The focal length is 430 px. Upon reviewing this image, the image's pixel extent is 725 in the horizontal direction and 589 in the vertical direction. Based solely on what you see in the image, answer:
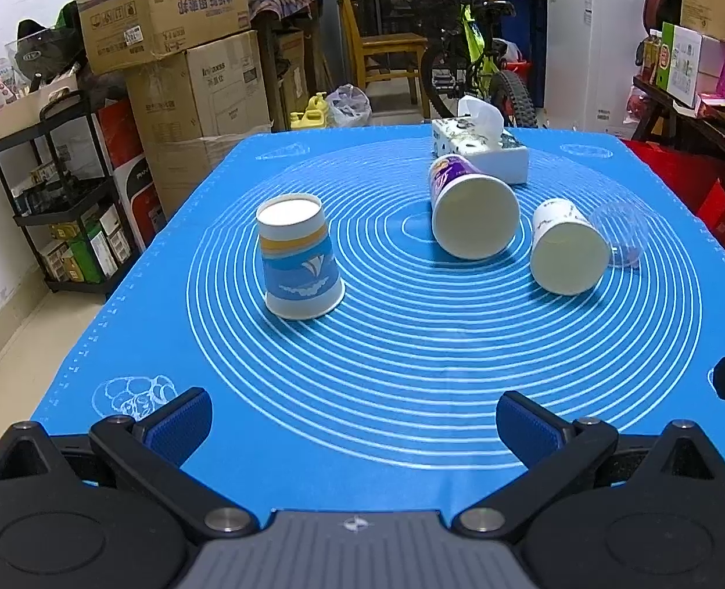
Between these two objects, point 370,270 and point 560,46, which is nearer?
point 370,270

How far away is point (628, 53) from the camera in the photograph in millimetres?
1157

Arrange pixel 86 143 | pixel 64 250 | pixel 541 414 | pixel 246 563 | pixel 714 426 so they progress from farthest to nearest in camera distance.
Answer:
pixel 64 250, pixel 86 143, pixel 714 426, pixel 541 414, pixel 246 563

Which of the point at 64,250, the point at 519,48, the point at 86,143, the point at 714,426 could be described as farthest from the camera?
the point at 519,48

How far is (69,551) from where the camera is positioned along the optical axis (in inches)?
1.68

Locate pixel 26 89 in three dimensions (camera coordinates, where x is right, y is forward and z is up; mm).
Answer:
(-878, 782, 535)

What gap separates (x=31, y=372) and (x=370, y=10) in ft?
9.914

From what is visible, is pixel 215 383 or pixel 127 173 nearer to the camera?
pixel 215 383

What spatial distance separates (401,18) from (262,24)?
1.989 meters

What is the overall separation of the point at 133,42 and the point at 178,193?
1.611 ft

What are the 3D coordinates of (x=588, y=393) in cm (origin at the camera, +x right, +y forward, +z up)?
(15.6, 26.7, -6.9)

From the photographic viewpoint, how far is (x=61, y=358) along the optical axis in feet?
3.230

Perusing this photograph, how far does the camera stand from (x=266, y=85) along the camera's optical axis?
4.480 ft

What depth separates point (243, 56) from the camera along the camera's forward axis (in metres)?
1.146

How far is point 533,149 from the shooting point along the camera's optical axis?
0.604 m

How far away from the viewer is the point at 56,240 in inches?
44.65

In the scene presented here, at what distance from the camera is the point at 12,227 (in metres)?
1.020

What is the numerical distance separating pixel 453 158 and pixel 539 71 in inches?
77.30

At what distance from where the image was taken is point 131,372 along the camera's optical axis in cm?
31.6

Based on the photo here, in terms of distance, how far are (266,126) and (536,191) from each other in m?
1.117

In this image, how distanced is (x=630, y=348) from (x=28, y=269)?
60.49 inches

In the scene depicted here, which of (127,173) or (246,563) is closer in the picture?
(246,563)

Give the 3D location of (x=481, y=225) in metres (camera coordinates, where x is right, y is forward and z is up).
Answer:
(0.107, 0.377, 0.062)
